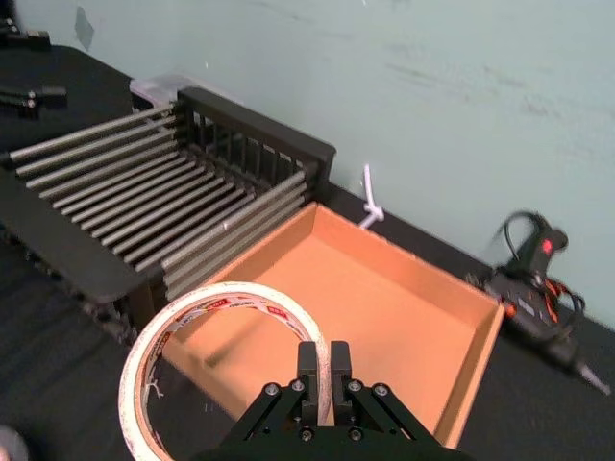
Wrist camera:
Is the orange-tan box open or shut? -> Open at the top
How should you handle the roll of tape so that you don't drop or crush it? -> Pinch its rim firmly but gently between the two fingers, and move it smoothly so it doesn't slip or swing.
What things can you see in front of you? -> I can see a roll of tape, an orange-tan box, a black rack with metal rods, a dark tool with a coiled cable and a small white item by the wall.
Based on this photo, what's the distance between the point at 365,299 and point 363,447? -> The direct distance between the point at 365,299 and point 363,447 works out to 24.3 centimetres.
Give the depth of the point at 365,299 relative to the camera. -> The picture puts the point at 365,299 at a depth of 35.2 centimetres.
